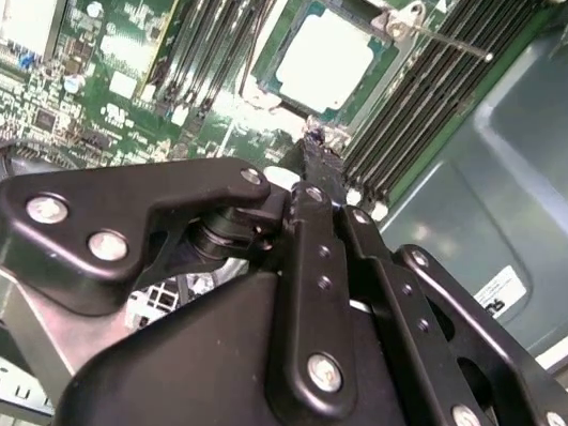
Question: If someone looked at this image through the back of the sheet, on which side of the cpu at x=327, y=52 would they see the locking levers at x=453, y=40, left or right?
Answer: left

Question: Suppose the picture is spun 180°: on which side of the locking levers at x=453, y=40 does the cpu at x=327, y=52 land, right or left?
Answer: right

